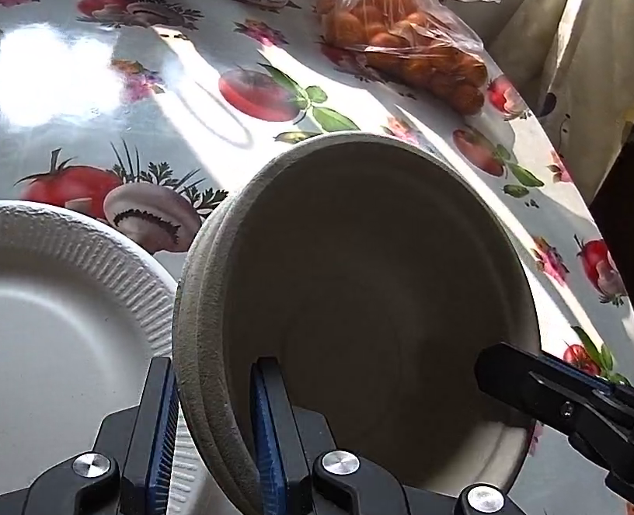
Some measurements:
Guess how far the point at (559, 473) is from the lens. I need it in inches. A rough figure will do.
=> 11 in.
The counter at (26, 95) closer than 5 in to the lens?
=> No.
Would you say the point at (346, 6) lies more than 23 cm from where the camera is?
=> Yes.
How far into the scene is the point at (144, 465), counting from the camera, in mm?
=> 77 mm.
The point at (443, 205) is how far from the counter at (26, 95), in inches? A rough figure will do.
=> 11 in.
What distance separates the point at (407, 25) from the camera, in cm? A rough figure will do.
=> 48 cm.
